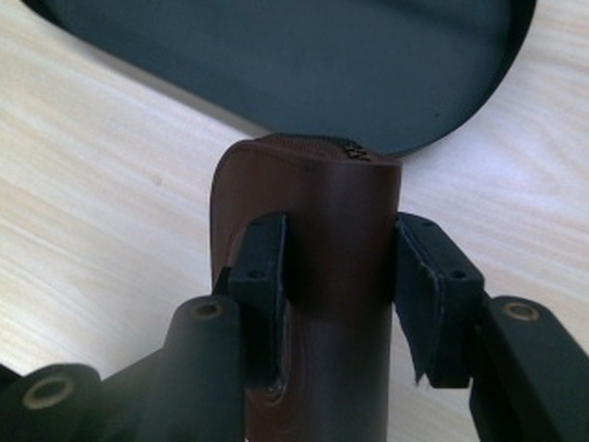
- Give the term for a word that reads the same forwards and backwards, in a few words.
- A palindrome
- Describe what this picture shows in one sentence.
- A black robotic gripper holds a dark brown zippered case over a pale wood-grain surface, next to a dark shallow tray.
- The spot at (586, 266) further away than the brown leather pouch seen at (319, 194)?
- yes
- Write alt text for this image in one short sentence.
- Black gripper grasping a brown zippered case beside a dark tray.
- From the camera, how far is the spot at (199, 203)?
- Looking through the camera, the spot at (199, 203) is about 23.4 centimetres away.
- Let me check the distance from the brown leather pouch seen at (319, 194) to the spot at (462, 406).
- Going straight from the brown leather pouch seen at (319, 194) to the spot at (462, 406) covers 19.1 centimetres.
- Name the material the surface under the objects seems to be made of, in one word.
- Wood
- distance camera the spot at (435, 306)
- The distance from the camera to the spot at (435, 306) comes out to 7.3 centimetres.
